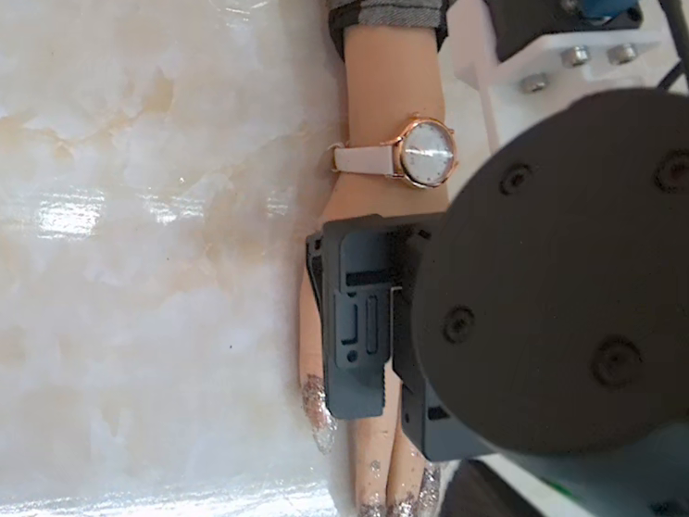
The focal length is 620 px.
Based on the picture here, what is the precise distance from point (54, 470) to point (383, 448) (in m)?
0.15

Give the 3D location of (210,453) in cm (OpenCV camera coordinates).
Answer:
(-6.4, 8.3, 29.9)

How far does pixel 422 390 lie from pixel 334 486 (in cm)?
15.2

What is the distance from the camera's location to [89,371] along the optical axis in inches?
10.54

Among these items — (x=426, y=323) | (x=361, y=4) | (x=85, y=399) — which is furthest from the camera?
(x=361, y=4)

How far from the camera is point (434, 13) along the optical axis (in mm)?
297

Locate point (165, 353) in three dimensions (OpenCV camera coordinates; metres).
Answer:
(-0.082, 0.041, 0.285)

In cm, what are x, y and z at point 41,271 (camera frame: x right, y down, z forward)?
(-13.1, 0.8, 25.4)

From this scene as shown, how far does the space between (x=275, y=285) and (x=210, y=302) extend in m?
0.03

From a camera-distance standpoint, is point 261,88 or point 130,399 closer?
point 130,399

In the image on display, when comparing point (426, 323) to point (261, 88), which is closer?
point (426, 323)

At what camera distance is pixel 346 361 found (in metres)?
0.21

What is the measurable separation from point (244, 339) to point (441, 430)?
129 mm

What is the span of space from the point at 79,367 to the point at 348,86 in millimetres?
176

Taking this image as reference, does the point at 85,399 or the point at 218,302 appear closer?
the point at 85,399

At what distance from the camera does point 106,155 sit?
0.872 feet

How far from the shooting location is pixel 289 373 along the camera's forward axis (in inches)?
12.55

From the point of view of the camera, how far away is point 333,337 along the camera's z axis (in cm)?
20.6

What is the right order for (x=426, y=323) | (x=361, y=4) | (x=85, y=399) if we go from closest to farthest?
(x=426, y=323) → (x=85, y=399) → (x=361, y=4)

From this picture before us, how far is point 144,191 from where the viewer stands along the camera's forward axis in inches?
10.85

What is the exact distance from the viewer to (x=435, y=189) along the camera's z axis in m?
0.29

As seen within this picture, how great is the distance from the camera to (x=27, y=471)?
257mm

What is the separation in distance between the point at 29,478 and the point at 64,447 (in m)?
0.02
